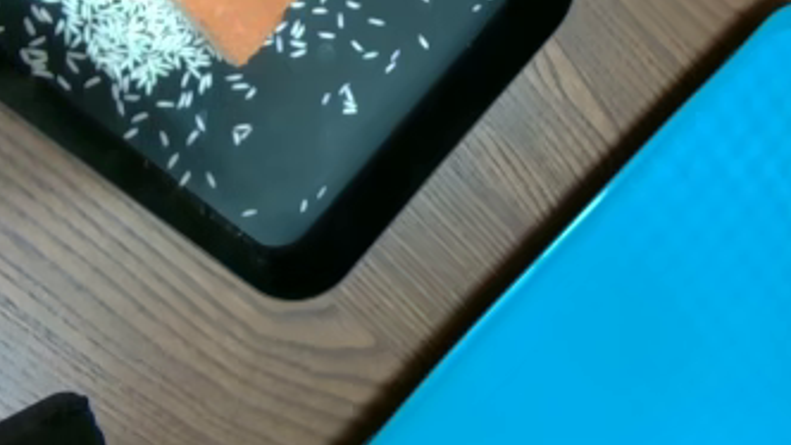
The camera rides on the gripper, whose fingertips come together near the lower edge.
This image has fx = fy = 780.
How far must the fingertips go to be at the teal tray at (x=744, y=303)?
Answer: 396 mm
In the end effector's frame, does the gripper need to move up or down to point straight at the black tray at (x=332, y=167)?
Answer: down
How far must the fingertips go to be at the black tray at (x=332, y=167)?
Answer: 250 mm
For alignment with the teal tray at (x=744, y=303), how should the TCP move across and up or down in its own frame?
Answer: right by 161 mm, down by 202 mm
